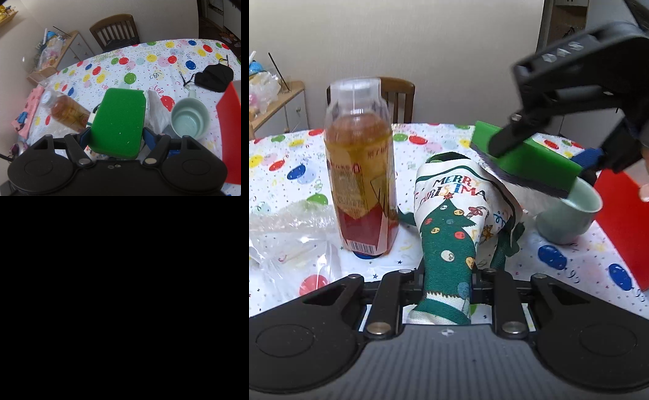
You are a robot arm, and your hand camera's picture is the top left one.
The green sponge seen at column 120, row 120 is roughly 2.4 inches across.
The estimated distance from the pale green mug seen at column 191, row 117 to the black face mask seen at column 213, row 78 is 6.1 inches.
